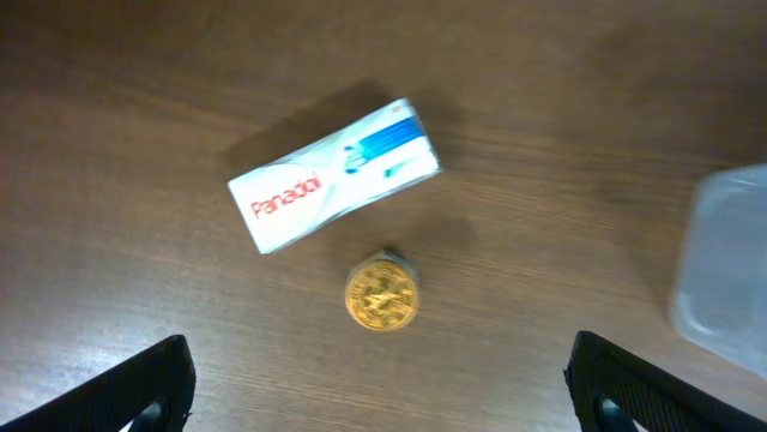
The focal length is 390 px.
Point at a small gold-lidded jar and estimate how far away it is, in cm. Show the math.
Location: (381, 282)
Edges: (346, 291), (417, 291)
Span in the image = 417 − 346 = 71 px
Real span ≈ 3.9 cm
Distance from the camera = focal length × real span ÷ span in the image = 390 × 3.9 ÷ 71 = 21.4 cm
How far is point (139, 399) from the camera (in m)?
0.07
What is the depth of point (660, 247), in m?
0.26
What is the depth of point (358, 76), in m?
0.27
